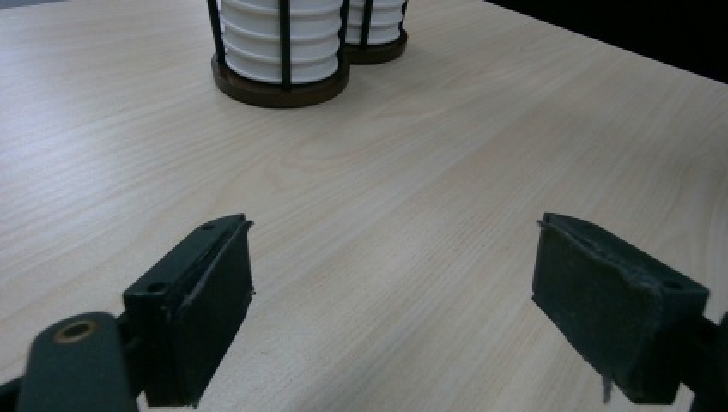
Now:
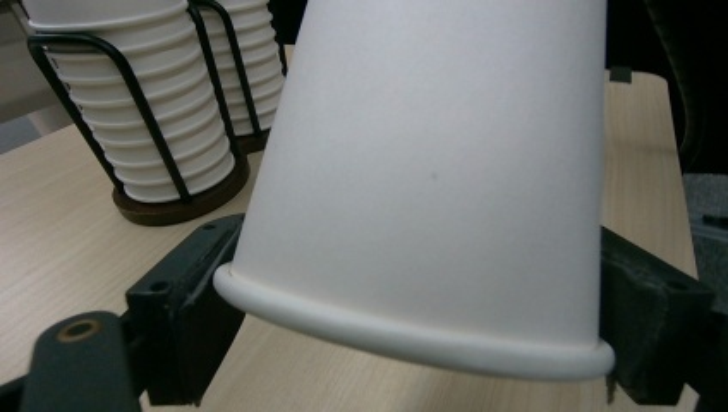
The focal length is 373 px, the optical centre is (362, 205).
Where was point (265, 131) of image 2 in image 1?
[372, 46]
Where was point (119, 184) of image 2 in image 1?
[221, 51]
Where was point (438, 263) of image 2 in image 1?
out of view
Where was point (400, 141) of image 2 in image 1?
out of view
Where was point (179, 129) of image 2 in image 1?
[304, 8]
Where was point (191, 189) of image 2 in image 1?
[294, 77]
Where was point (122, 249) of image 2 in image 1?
[212, 116]
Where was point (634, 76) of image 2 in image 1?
out of view
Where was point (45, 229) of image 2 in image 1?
[139, 75]
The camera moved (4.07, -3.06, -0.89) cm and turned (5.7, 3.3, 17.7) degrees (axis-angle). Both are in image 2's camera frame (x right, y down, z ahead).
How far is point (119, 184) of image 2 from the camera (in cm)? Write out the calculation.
Match in image 1: (221, 51)
Lens distortion: small
Corrected for the turn = (221, 51) rotated by (-5.7, -3.3, -17.7) degrees = (166, 141)
Disparity in x = 166 − 119 = 47 px
Pixels from centre = 166 − 362 = -196 px
Depth = (focal length × move right − pixels from centre × move ahead) ÷ disparity = (373 × 4.07 − (-196) × (-0.89)) ÷ 47 = (1518.11 − 174.44) ÷ 47 = 1343.67 ÷ 47 = 28.6 cm
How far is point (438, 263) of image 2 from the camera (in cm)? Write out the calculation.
Match in image 1: out of view, so can't triangulate
Estimated depth ≈ 5.8 cm
